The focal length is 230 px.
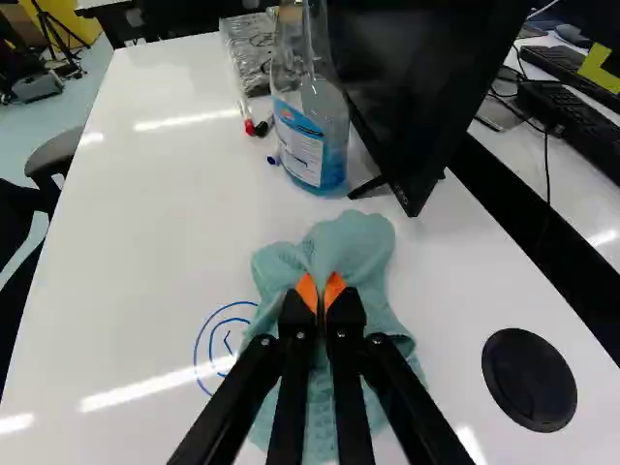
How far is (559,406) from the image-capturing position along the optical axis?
201 millimetres

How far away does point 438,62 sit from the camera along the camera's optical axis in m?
0.176

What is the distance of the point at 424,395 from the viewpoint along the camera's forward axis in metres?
0.095

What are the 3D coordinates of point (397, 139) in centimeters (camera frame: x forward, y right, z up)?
(25.7, 8.8, 11.4)

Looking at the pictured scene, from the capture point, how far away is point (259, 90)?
1.593ft

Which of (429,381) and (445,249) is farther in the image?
(445,249)

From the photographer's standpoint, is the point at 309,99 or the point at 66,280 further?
the point at 66,280

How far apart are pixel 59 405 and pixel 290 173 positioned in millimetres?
347

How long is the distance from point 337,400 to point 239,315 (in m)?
0.184

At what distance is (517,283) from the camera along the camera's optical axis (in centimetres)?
26.7

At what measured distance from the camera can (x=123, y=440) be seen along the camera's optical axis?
192 millimetres

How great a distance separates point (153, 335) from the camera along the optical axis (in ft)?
0.789

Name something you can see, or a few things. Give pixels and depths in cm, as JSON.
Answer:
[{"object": "monitor", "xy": [397, 78], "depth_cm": 23.2}, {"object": "green towel", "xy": [354, 243], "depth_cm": 21.0}, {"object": "bottle", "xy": [325, 160], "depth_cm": 28.6}, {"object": "white worktop", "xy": [175, 223], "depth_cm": 31.7}, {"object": "round black cover", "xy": [530, 381], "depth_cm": 21.2}]

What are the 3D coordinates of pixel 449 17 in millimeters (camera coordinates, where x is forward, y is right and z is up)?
(157, 92, 158)

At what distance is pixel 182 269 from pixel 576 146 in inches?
25.48

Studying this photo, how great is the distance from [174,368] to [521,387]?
33.0cm

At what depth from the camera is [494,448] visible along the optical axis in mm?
189

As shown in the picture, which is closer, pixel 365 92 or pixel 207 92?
pixel 365 92
